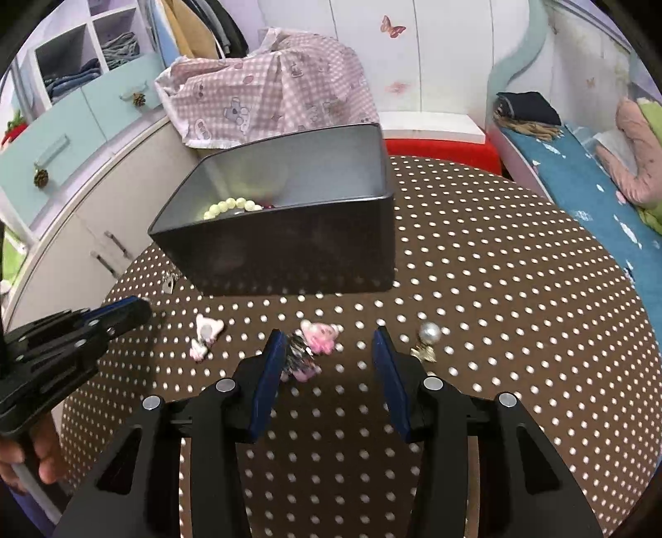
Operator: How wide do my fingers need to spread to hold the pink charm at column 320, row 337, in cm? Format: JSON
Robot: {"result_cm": 1.7}
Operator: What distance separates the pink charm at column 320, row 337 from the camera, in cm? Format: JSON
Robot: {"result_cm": 13.0}
